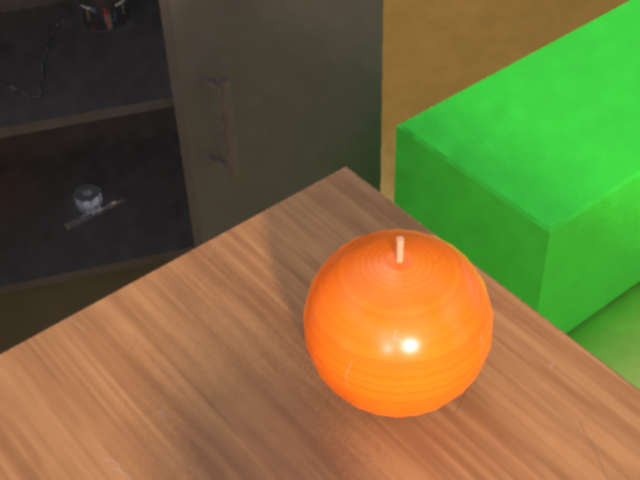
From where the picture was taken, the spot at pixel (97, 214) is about one hundred fifty-nine centimetres away.
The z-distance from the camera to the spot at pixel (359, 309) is thirty-seven centimetres.
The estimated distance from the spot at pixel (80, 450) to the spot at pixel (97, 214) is one hundred twenty-two centimetres.
